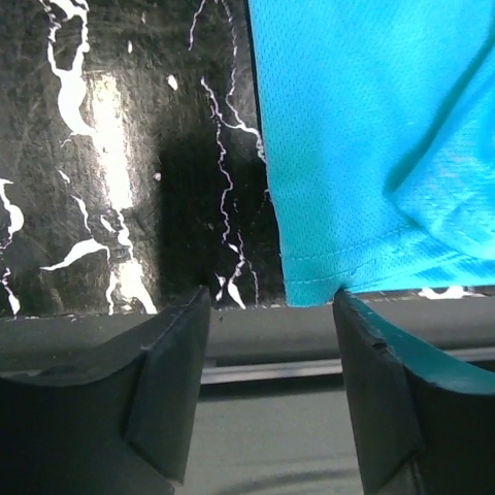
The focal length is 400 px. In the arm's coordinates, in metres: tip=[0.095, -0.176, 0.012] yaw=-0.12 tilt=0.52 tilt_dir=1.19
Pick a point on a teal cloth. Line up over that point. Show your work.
Teal cloth: at (434, 141)
Spot straight below the gripper: (269, 293)
Gap right in the picture ≈ 0.054 m
Gap up in the picture ≈ 0.059 m
Picture right, in the arm's axes = (cos(yaw), sin(yaw)) = (cos(-0.12), sin(-0.12)) = (0.993, -0.120)
Picture up, in the arm's axes = (-sin(yaw), cos(yaw)) = (0.120, 0.993)
Move = gap right × picture right + gap up × picture up = 0.054 × (0.993, -0.120) + 0.059 × (0.120, 0.993) = (0.061, 0.052) m
Target = tip + move = (0.095, -0.176) + (0.061, 0.052) = (0.156, -0.124) m
Distance to move = √(0.061² + 0.052²) = 0.080 m
Lined up to begin with (within 0.02 m)? 0.080 ≥ 0.02, so no
